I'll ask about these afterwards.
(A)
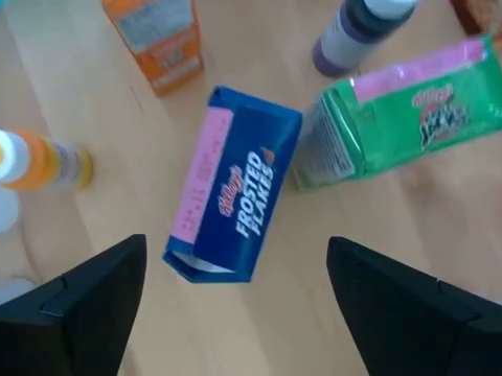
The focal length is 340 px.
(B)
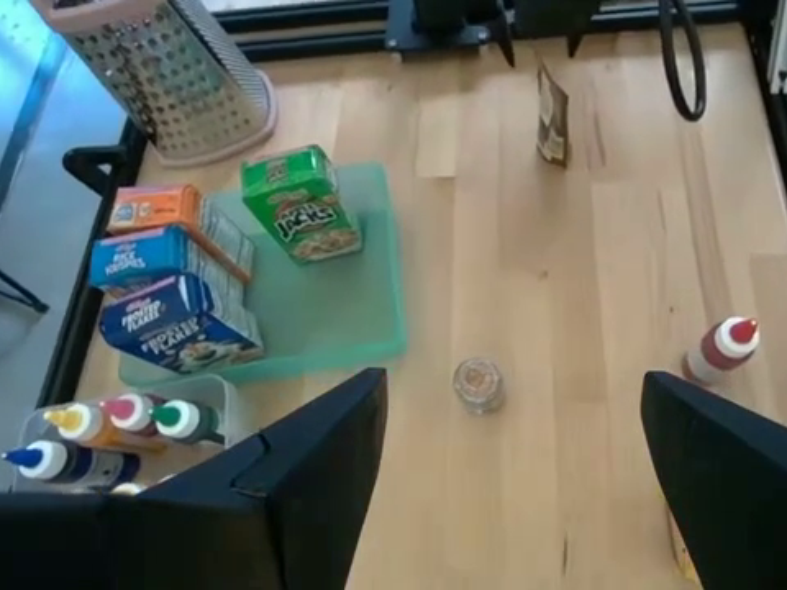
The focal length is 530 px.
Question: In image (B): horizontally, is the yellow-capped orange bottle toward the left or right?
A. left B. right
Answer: A

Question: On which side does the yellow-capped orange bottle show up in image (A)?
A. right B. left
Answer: B

